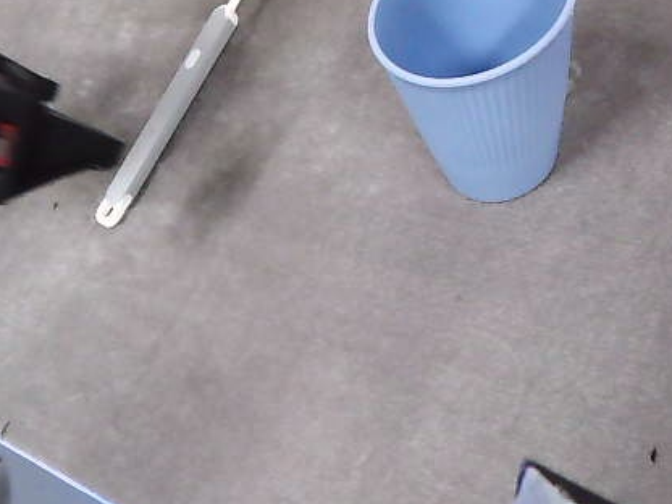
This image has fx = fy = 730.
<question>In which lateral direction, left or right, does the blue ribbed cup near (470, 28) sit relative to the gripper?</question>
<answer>Hmm, right.</answer>
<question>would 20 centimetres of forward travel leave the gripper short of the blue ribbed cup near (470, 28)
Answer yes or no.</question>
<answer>yes</answer>
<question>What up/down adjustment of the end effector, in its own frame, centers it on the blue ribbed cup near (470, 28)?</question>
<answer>Move 8.3 centimetres up.</answer>
